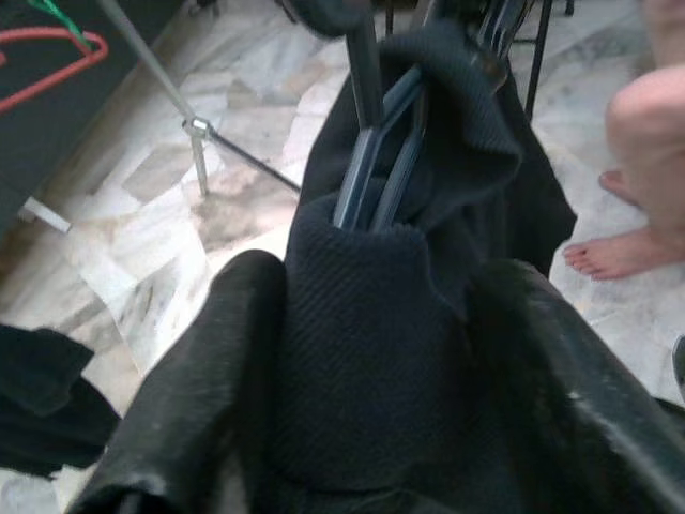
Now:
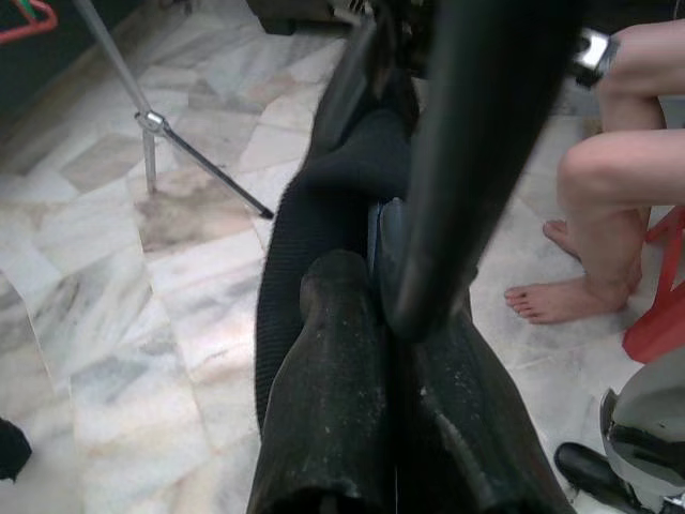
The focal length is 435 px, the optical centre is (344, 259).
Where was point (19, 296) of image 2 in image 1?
[104, 303]
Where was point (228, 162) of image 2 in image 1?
[272, 156]
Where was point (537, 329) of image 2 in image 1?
[602, 285]
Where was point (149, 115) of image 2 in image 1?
[194, 121]
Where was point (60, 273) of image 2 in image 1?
[135, 279]
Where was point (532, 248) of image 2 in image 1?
[589, 203]
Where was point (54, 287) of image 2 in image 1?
[131, 292]
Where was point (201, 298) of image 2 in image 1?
hidden
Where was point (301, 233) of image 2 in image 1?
moved
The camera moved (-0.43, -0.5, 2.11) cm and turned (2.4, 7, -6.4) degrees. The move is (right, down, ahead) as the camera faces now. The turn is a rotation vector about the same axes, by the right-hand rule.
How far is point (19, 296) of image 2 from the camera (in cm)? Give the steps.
Same point in image 1: (104, 303)
Lens distortion: small
Without the rotation = (104, 303) rotated by (-2.4, -7, 6.4) degrees = (23, 293)
Disparity in x = 23 - 19 = 4 px, too small to triangulate
Depth by eye ≈ 113.9 cm
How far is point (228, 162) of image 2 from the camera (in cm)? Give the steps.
Same point in image 1: (272, 156)
Lens distortion: small
Without the rotation = (272, 156) rotated by (-2.4, -7, 6.4) degrees = (228, 162)
Disparity in x = 228 - 228 = 0 px, too small to triangulate
Depth by eye ≈ 128.5 cm
